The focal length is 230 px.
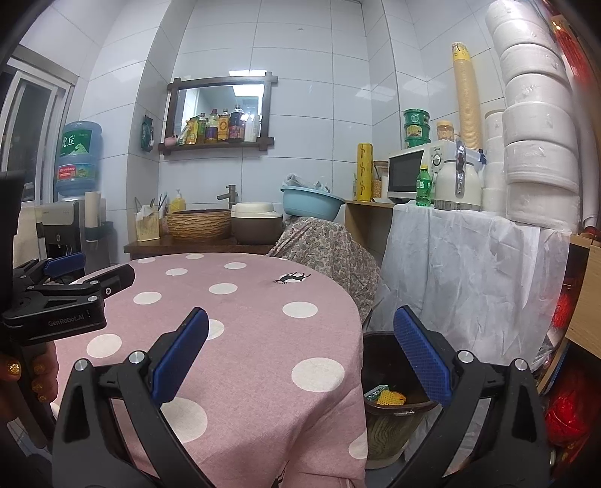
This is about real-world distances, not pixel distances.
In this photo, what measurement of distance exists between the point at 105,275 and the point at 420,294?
792 mm

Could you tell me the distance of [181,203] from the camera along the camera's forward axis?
1.314 meters

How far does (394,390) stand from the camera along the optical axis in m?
0.605

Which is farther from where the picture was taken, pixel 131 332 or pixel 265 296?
pixel 265 296

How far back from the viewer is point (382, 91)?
1.247 m

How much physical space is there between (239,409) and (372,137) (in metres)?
1.681

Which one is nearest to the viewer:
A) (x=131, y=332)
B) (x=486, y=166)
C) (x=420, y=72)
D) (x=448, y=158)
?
(x=131, y=332)

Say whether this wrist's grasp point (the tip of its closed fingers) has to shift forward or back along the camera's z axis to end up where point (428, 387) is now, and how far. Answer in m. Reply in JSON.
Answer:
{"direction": "back", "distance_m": 0.061}

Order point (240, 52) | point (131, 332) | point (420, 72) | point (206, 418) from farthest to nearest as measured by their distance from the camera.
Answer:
point (240, 52) → point (420, 72) → point (131, 332) → point (206, 418)

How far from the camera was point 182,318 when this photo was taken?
1.228 feet

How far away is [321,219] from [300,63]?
47.23 inches

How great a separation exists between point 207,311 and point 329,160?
51.39 inches

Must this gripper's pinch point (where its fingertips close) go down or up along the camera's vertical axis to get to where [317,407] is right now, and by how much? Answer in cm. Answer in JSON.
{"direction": "down", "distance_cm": 15.1}

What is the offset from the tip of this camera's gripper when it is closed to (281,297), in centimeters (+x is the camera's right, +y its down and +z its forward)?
(-4.6, 8.5, 37.3)

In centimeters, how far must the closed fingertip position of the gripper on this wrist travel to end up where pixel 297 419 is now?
16.4

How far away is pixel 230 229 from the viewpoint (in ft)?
3.822

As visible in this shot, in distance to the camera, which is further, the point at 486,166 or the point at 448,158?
the point at 448,158

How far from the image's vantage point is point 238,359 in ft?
0.942

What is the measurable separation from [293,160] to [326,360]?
4.381ft

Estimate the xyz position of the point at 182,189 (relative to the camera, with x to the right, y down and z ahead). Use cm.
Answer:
(-77.9, -35.1, 134.6)

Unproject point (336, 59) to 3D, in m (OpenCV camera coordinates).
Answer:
(0.265, -1.371, 1.317)

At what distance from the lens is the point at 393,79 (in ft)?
3.549

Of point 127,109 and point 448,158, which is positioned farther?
point 127,109

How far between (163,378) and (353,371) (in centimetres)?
28.1

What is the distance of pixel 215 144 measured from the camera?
4.105ft

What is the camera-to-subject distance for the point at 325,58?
1.304m

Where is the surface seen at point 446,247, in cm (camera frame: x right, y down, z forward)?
(42.3, 1.2, 58.1)
